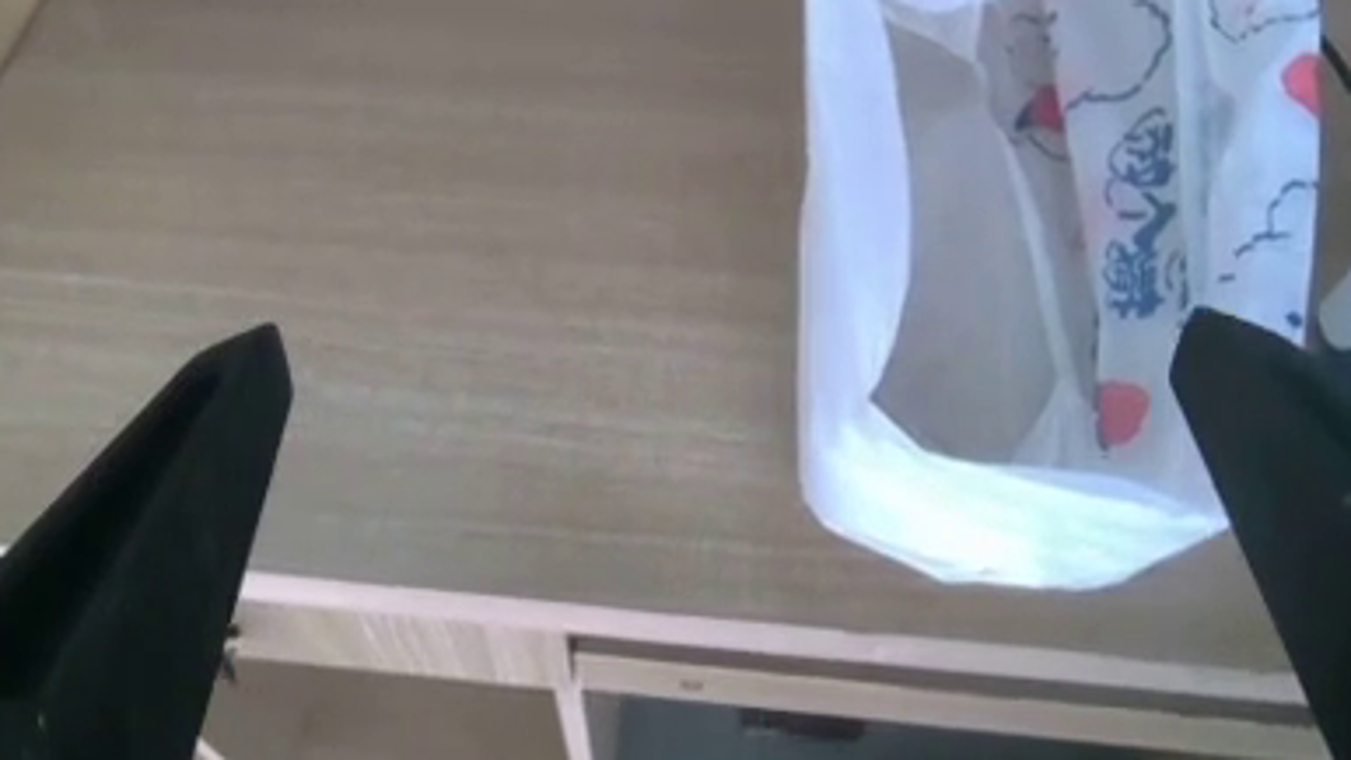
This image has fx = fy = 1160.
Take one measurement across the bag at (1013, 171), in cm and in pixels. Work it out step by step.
True size ≈ 17.7 cm
Opposite edges: (810, 171), (1314, 171)
Size in the image = 1314 − 810 = 504 px
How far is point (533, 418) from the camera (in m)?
0.47
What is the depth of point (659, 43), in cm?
58.7
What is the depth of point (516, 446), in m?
0.46
